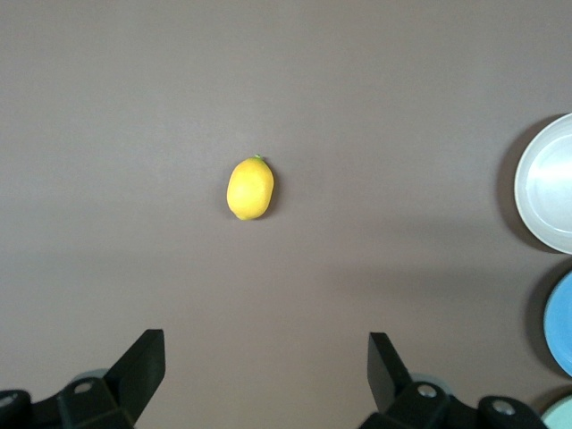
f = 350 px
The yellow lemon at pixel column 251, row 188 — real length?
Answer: Around 0.093m, longest side.
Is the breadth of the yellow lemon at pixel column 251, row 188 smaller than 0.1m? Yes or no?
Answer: yes
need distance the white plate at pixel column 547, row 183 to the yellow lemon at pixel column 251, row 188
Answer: They're about 0.413m apart.
